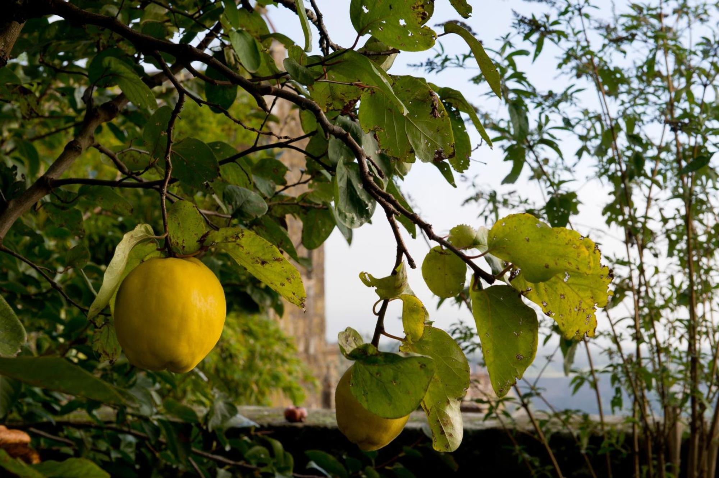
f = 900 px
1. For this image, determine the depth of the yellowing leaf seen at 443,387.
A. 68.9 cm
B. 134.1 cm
A
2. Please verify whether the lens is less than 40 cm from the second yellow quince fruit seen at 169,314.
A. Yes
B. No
B
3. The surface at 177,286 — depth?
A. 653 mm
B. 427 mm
A
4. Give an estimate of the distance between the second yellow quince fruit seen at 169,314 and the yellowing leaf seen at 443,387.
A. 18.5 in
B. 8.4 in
B
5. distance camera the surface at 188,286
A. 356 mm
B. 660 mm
B
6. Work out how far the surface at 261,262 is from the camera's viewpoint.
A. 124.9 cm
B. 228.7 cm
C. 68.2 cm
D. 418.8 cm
C
